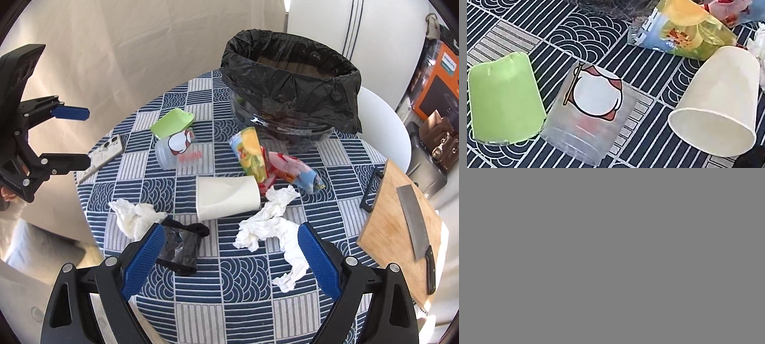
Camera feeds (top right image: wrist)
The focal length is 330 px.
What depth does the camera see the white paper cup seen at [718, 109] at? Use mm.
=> 255
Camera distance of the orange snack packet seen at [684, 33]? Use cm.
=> 31.6
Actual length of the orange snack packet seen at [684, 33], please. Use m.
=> 0.092
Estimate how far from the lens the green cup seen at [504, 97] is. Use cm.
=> 29.8
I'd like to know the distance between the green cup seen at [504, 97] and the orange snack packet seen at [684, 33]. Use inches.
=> 7.4
